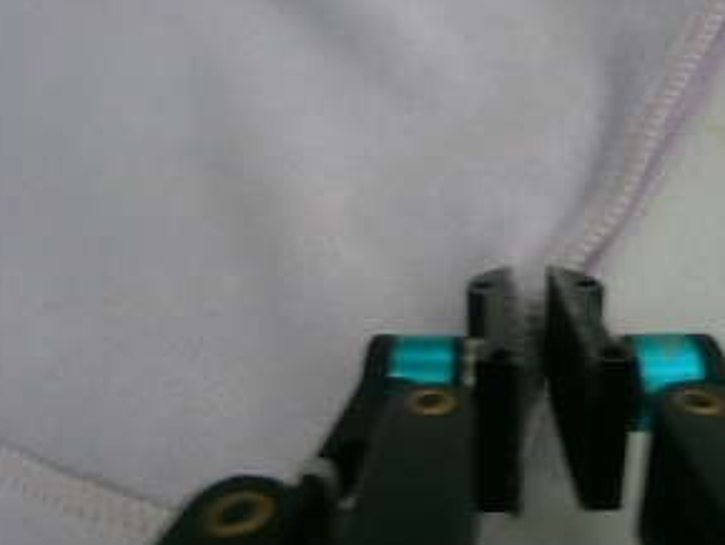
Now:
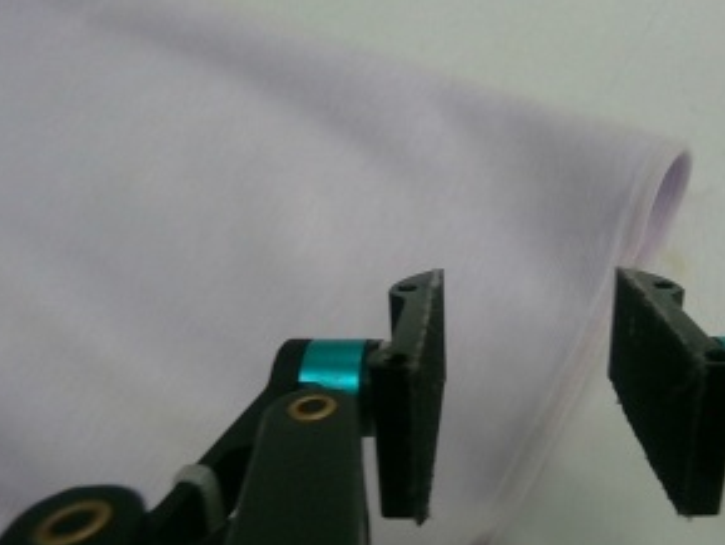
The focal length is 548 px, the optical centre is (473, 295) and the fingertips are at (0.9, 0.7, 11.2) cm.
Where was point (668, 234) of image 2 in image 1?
[714, 101]
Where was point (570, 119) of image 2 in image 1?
out of view
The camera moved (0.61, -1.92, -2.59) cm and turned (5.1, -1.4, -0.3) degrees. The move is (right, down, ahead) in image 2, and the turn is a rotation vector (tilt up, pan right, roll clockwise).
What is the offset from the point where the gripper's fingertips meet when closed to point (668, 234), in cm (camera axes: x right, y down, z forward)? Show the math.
Match in image 1: (714, 101)
Lens distortion: small
With the camera's turn undone = (714, 101) rotated by (-5.1, 1.4, 0.3) degrees = (724, 154)
Parallax in y = 154 - 234 = -80 px
Pixels from centre = 154 - 295 = -141 px
Depth = (focal length · move down - pixels from centre · move ahead) / parallax = (548 · (-1.92) - (-141) · (-2.59)) / (-80) = (-1052.16 - 365.19) / (-80) = -1417.35 / (-80) = 17.7 cm
Right of the camera = (x - centre x) · depth / focal length = (668 - 473) · 17.7 / 548 = 6.3 cm
Down from the camera = (y - centre y) · depth / focal length = (234 - 295) · 17.7 / 548 = -2.0 cm
Offset = (right, down, depth) - fingertips = (6.3, -2.0, 17.7) - (0.9, 0.7, 11.2) = (5.4, -2.7, 6.5) cm
Between the fingers? no
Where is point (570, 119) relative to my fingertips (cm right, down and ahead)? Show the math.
Match in image 1: out of view, so can't triangulate
Depth by eye ≈ 19.8 cm
Right of the camera = (x - centre x) · depth / focal length = (570 - 473) · 19.8 / 548 = 3.5 cm
Down from the camera = (y - centre y) · depth / focal length = (119 - 295) · 19.8 / 548 = -6.4 cm
Offset = (right, down, depth) - fingertips = (3.5, -6.4, 19.8) - (0.9, 0.7, 11.2) = (2.6, -7.1, 8.6) cm
Between the fingers? no
